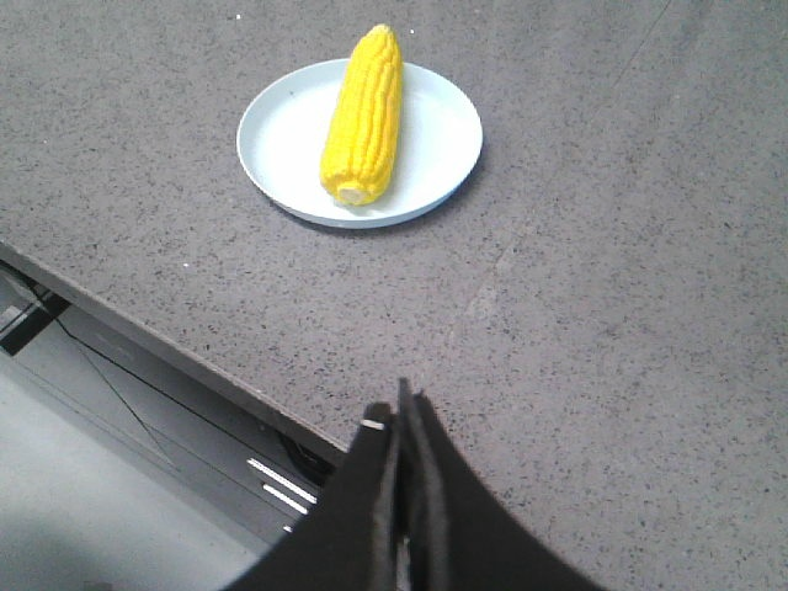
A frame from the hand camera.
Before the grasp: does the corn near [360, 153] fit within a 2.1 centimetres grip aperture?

No

